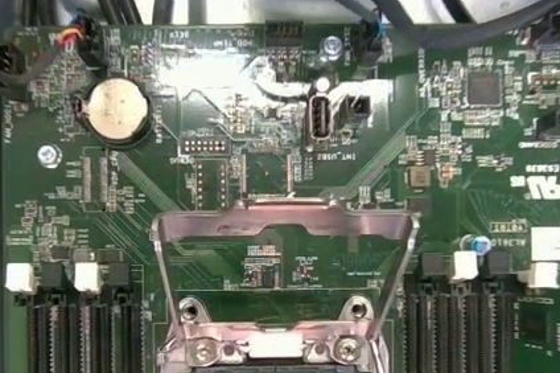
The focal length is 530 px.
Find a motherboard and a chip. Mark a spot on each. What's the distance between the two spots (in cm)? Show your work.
Motherboard: pixel (464, 209), depth ≈ 17.6 cm
Chip: pixel (482, 82), depth ≈ 17.6 cm
Difference across the image ≈ 4.4 cm
Depth difference = 17.6 − 17.6 = 0.0 cm
Total distance = √(difference across the image² + depth difference²) = √(4.4² + 0.0²) = 4.4 cm
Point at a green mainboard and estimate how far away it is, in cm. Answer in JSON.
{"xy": [447, 148], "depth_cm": 17.6}
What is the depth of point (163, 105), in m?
0.17
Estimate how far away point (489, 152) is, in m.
0.18
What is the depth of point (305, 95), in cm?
17.6
